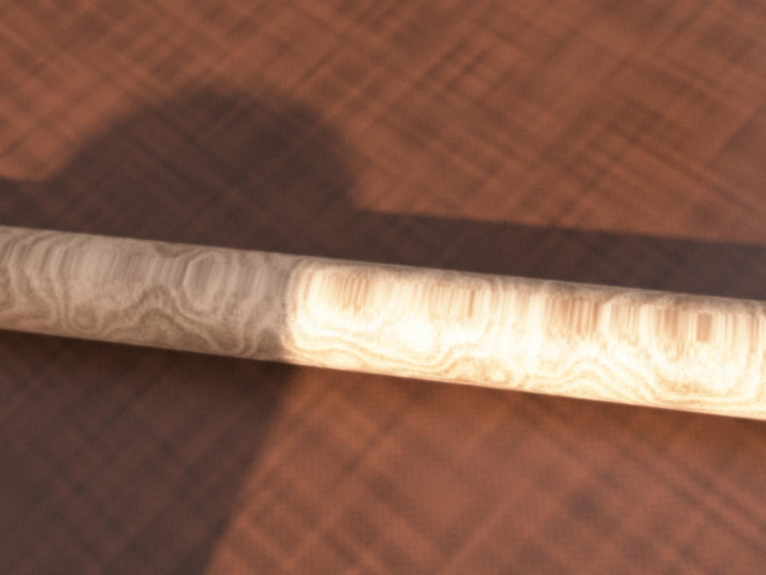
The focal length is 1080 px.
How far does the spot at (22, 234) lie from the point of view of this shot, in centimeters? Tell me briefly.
25.8cm.

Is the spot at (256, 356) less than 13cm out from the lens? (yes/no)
No

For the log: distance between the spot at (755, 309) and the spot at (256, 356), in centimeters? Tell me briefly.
About 10.9cm apart.

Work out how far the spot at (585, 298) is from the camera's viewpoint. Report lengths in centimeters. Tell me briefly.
Approximately 22.9cm.

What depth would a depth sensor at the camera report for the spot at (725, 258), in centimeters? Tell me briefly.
Approximately 25.8cm.

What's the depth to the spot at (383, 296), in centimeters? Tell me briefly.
About 23.5cm from the camera.

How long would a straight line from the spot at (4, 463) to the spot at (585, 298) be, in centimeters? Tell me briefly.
approx 14.0cm

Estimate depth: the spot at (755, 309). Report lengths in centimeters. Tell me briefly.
22.4cm.

